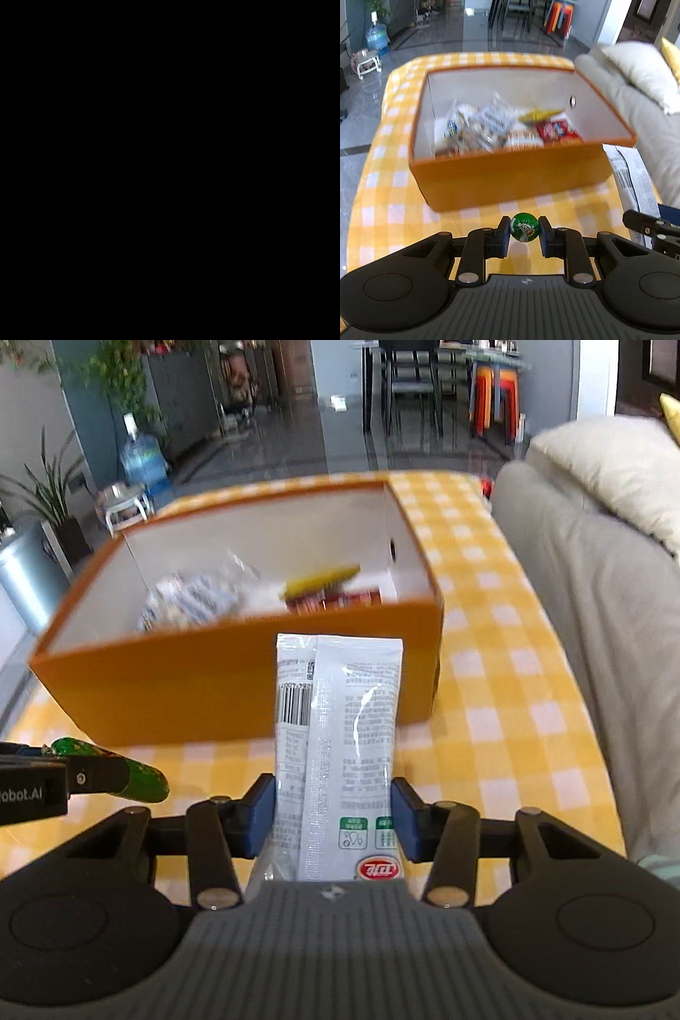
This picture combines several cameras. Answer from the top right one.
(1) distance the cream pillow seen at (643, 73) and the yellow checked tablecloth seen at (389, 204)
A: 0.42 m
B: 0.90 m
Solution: B: 0.90 m
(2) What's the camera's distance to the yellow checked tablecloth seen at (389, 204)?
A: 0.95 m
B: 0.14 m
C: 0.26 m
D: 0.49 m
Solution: C: 0.26 m
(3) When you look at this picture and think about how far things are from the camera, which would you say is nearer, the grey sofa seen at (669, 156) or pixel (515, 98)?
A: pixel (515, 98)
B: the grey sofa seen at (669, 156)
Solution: A: pixel (515, 98)
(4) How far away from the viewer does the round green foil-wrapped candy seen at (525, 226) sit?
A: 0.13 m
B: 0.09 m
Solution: A: 0.13 m
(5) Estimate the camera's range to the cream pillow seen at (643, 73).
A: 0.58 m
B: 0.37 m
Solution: A: 0.58 m
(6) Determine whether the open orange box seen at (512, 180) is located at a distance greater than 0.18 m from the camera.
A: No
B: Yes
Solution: B: Yes
